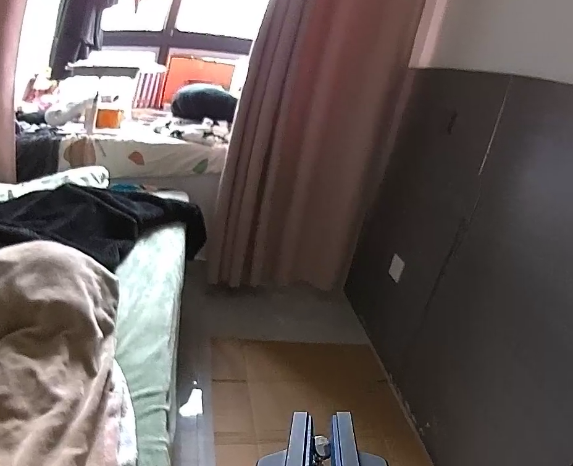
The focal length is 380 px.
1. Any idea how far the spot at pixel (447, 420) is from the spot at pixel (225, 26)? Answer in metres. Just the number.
2.440
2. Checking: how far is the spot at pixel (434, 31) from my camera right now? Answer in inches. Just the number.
54.6
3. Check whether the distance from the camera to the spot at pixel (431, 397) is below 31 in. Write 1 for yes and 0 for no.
0
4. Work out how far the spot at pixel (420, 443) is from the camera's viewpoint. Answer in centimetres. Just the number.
104.7
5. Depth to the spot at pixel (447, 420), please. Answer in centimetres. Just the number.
96.7
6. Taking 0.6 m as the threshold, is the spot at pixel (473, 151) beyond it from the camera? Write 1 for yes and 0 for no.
1
